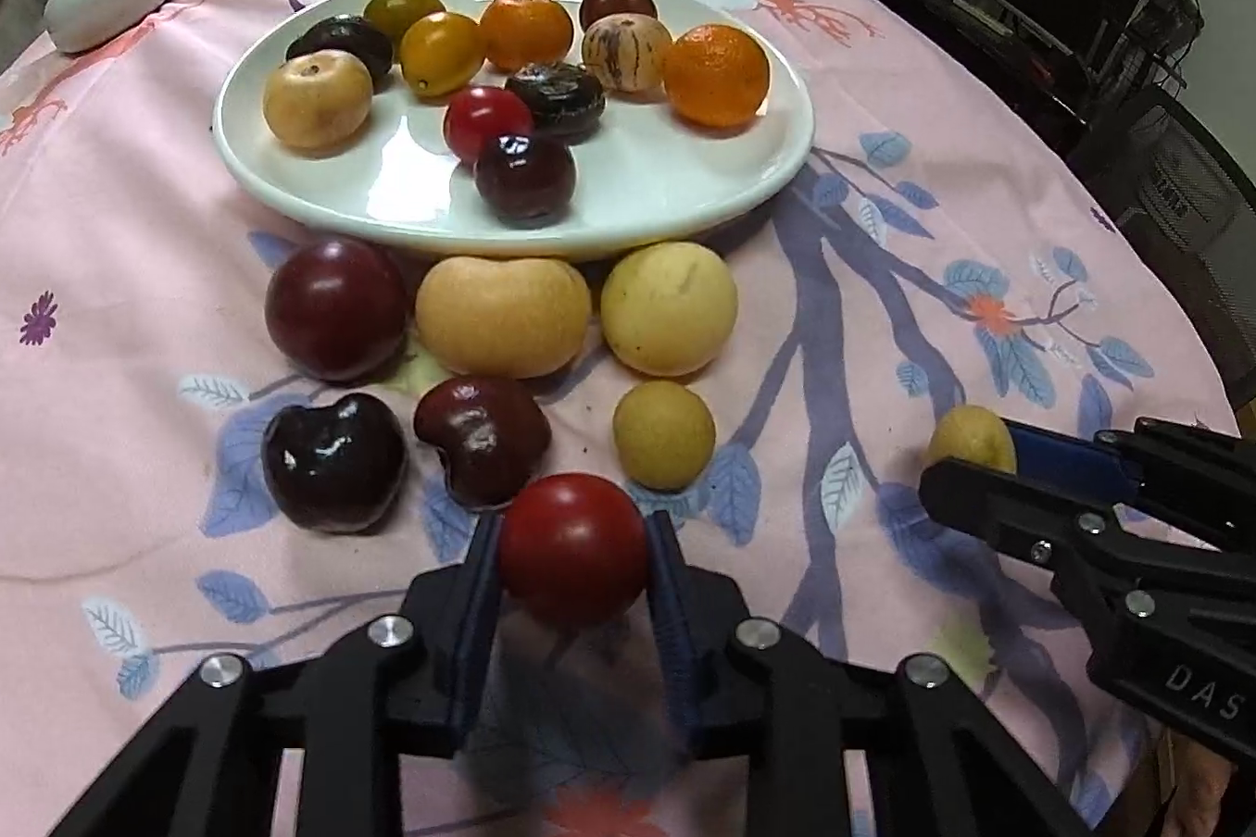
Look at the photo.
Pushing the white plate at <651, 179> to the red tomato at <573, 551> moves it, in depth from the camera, closer
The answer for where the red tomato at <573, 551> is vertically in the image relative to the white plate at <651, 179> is down.
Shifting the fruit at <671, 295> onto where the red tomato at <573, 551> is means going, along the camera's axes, 2.5 cm left, 5.3 cm down and 4.1 cm back.
